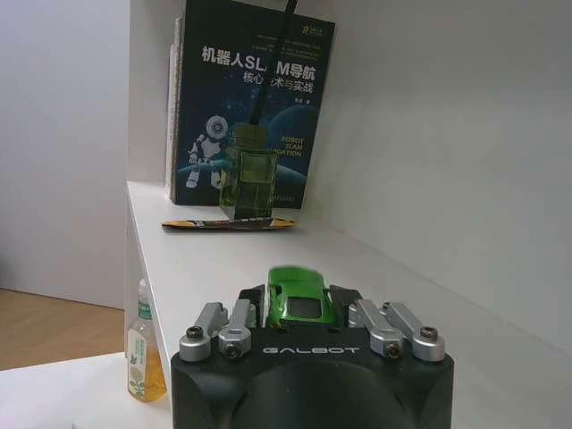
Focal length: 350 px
Give an estimate of the distance between point (174, 93) and the yellow-black pen at (227, 223). Report lengths in inches. Roughly is fine. 8 in
Does the yellow-black pen at (227, 223) appear closer to the camera than point (44, 214) in this picture? Return a boolean. True
What is the distance between point (372, 109) and point (152, 275), measured point to point, in inches? Roughly is fine. 11 in
Depth estimate for point (34, 217), please. Report lengths in inches. Roughly is fine. 75 in
What's the camera depth reading for point (152, 275), in inches? Roughly is fine. 10 in
